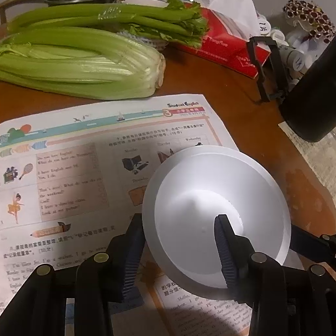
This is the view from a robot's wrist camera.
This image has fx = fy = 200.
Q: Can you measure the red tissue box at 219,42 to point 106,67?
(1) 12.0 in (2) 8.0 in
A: (2) 8.0 in
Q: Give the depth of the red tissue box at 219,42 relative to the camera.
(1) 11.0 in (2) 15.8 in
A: (1) 11.0 in
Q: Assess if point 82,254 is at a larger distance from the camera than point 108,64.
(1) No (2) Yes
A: (1) No
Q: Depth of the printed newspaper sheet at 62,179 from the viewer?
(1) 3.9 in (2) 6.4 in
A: (2) 6.4 in
